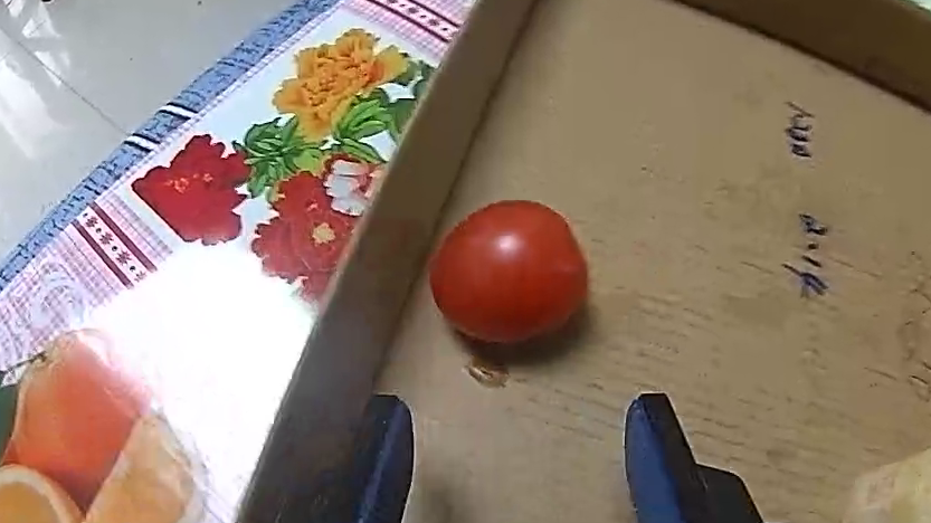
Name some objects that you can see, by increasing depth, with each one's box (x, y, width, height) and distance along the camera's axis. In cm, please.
1. red tomato: [429, 201, 159, 143], 14.6 cm
2. small orange fruit: [3, 330, 146, 180], 14.8 cm

